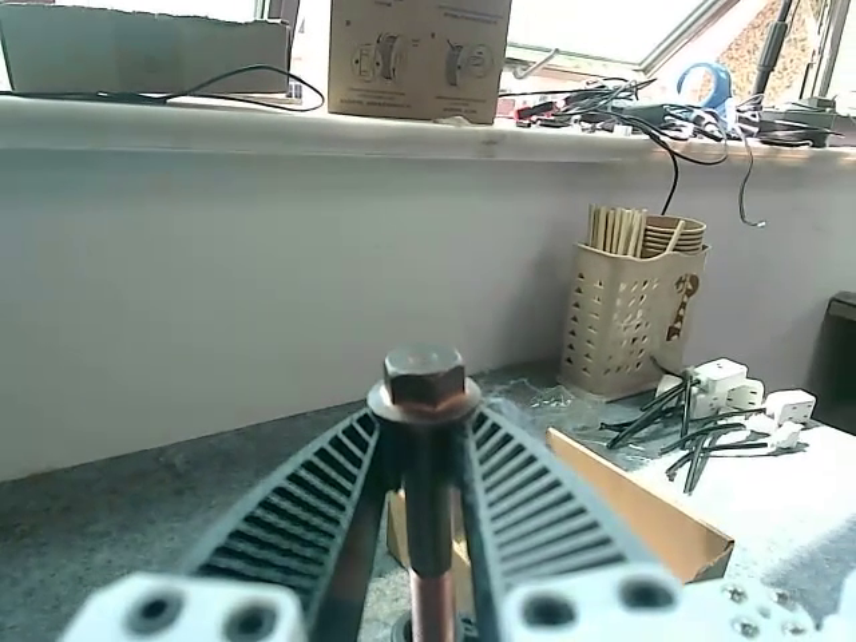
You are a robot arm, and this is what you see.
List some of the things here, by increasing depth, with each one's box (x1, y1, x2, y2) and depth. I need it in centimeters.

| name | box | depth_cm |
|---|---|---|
| open cardboard box | [387, 429, 734, 613] | 36.9 |
| brown cardboard box | [0, 4, 290, 94] | 38.0 |
| black cable | [0, 64, 325, 112] | 41.5 |
| brown cardboard box | [328, 0, 511, 124] | 56.3 |
| white power plug | [769, 421, 802, 449] | 56.3 |
| white power plug | [744, 413, 778, 435] | 58.5 |
| white power plug | [690, 392, 726, 419] | 59.7 |
| white power plug | [726, 379, 765, 411] | 60.4 |
| white power plug | [764, 389, 816, 425] | 60.8 |
| white power plug | [693, 358, 748, 395] | 61.3 |
| beige plastic basket | [560, 245, 708, 399] | 62.3 |
| white power plug | [655, 374, 682, 397] | 62.8 |
| blue tape roll | [677, 62, 732, 116] | 84.6 |

